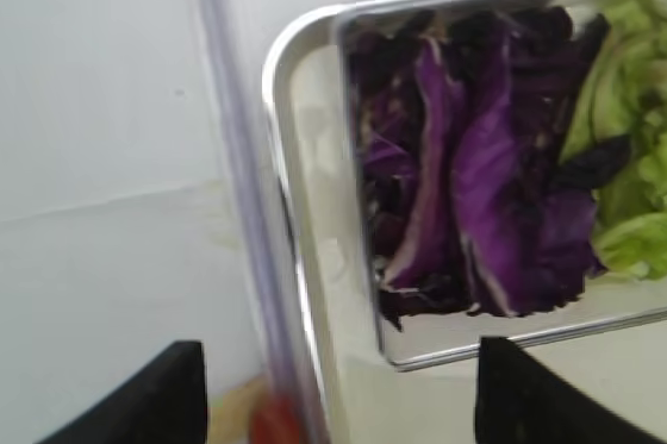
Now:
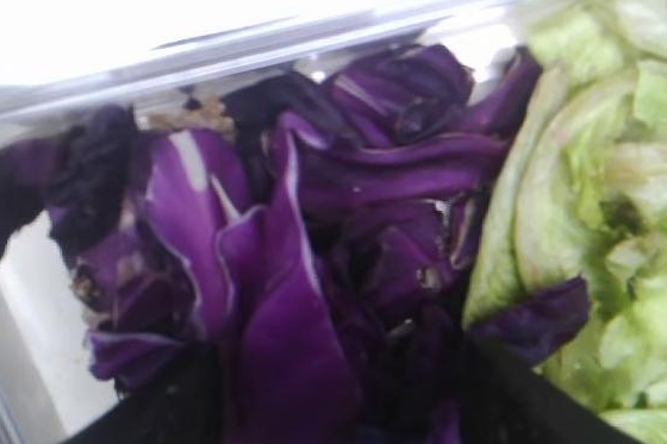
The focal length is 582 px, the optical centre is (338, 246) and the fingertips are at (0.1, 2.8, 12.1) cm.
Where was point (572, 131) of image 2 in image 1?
[625, 55]
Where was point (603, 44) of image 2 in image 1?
[642, 15]
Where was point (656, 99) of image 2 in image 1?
out of view
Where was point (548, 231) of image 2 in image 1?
[610, 111]
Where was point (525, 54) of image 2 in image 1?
[602, 17]
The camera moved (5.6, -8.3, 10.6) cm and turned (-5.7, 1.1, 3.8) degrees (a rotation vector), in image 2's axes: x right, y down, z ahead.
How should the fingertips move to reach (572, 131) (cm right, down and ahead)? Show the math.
Match in image 1: (625, 55)
Lens distortion: small
Without the rotation = (625, 55) rotated by (5.7, -1.1, -3.8) degrees = (607, -29)
Disparity in y = -29 - 131 = -160 px
Pixels from centre = -29 - 246 = -275 px
Depth = (focal length · move down - pixels from centre · move ahead) / disparity = (582 · (-8.3) - (-275) · 10.6) / (-160) = (-4830.6 - (-2915)) / (-160) = -1915.6 / (-160) = 12.0 cm
Right of the camera = (x - centre x) · depth / focal length = (572 - 338) · 12.0 / 582 = 4.8 cm
Down from the camera = (y - centre y) · depth / focal length = (131 - 246) · 12.0 / 582 = -2.4 cm
Offset = (right, down, depth) - fingertips = (4.8, -2.4, 12.0) - (0.1, 2.8, 12.1) = (4.7, -5.2, -0.1) cm
Between the fingers? no
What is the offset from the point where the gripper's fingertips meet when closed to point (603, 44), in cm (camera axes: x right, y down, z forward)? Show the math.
Match in image 1: (642, 15)
Lens distortion: small
Without the rotation = (642, 15) rotated by (5.7, -1.1, -3.8) degrees = (624, -73)
Disparity in y = -73 - 44 = -117 px
Pixels from centre = -73 - 246 = -319 px
Depth = (focal length · move down - pixels from centre · move ahead) / disparity = (582 · (-8.3) - (-319) · 10.6) / (-117) = (-4830.6 - (-3381.4)) / (-117) = -1449.2 / (-117) = 12.4 cm
Right of the camera = (x - centre x) · depth / focal length = (603 - 338) · 12.4 / 582 = 5.6 cm
Down from the camera = (y - centre y) · depth / focal length = (44 - 246) · 12.4 / 582 = -4.3 cm
Offset = (right, down, depth) - fingertips = (5.6, -4.3, 12.4) - (0.1, 2.8, 12.1) = (5.5, -7.1, 0.3) cm
Between the fingers? no
